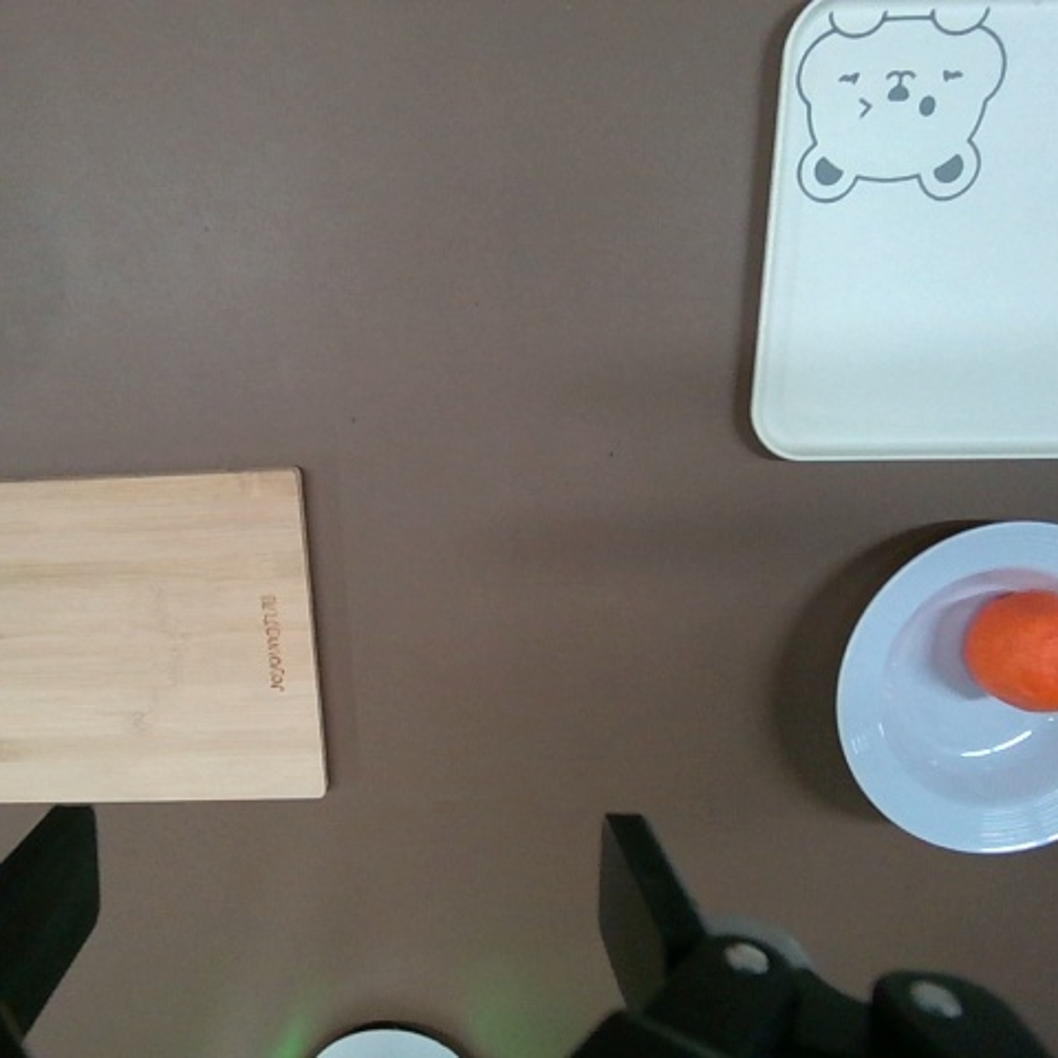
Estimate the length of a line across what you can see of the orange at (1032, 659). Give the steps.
Real size ≈ 7.5 cm
Endpoints: (1032, 591), (1032, 710)
Apparent size = 710 − 591 = 119 px
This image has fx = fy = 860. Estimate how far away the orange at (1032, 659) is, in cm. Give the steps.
Distance from the camera = focal length × real size / apparent size = 860 × 7.5 / 119 = 54.2 cm
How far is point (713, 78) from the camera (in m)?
0.492
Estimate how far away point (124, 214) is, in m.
0.525
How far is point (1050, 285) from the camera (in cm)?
51.3
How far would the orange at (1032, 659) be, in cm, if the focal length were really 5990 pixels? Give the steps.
Distance from the camera = focal length × real size / apparent size = 5990 × 7.5 / 119 = 377.5 cm
